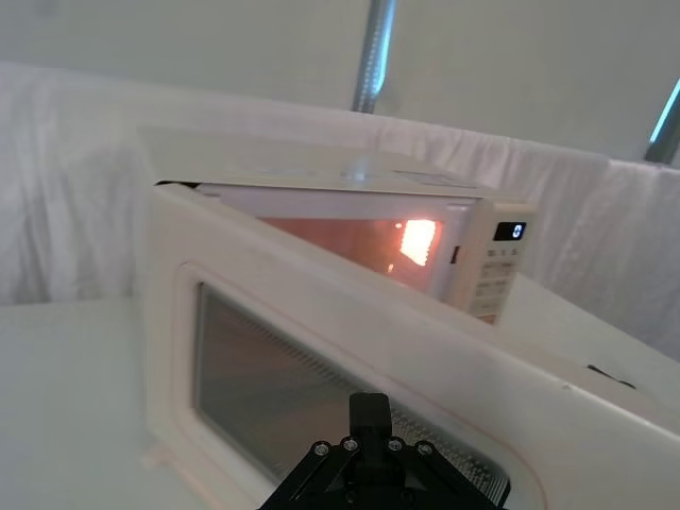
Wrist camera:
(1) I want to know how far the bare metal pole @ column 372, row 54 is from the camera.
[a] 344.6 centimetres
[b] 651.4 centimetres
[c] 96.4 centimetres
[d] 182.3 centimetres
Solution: c
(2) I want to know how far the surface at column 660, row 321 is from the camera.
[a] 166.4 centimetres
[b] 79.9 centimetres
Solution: a
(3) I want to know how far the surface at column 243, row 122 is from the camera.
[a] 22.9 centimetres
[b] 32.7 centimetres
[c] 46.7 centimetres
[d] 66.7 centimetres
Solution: d
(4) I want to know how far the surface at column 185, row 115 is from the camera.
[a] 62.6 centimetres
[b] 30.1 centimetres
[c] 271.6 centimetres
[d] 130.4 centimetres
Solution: a
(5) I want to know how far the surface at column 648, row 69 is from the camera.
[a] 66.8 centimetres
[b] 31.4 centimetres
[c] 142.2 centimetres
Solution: c
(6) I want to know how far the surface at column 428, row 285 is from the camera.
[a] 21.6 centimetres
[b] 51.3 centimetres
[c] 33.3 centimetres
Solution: b
